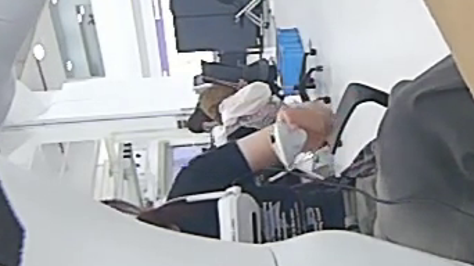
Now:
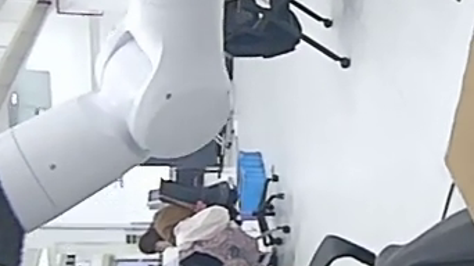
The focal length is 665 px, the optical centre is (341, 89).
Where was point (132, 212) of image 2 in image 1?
[180, 98]
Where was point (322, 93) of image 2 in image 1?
out of view
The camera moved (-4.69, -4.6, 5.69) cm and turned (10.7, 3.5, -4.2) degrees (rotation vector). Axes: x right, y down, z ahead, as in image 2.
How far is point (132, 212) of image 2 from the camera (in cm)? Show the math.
In image 1: (180, 98)
Lens distortion: small
With the camera's turn undone = (180, 98) rotated by (-10.7, -3.5, 4.2) degrees = (128, 211)
Shift in x = 128 − 132 = -4 px, too small to triangulate
Depth by eye ≈ 574.2 cm
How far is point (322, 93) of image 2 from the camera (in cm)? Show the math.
In image 1: out of view, so can't triangulate
Depth by eye ≈ 376.9 cm
